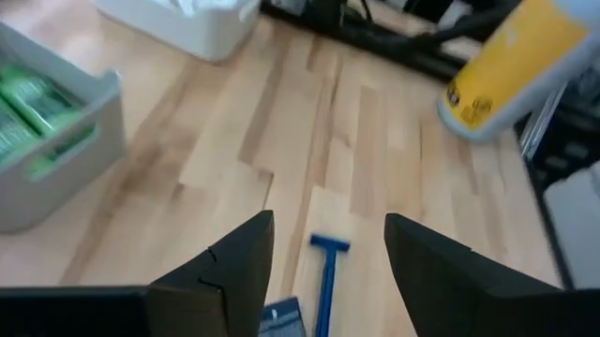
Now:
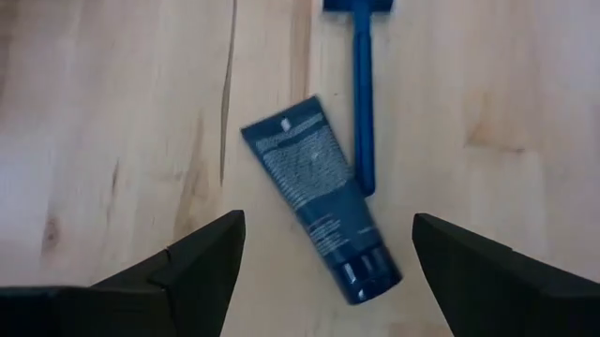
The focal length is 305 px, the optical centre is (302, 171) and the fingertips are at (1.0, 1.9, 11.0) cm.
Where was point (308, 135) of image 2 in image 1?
[289, 324]
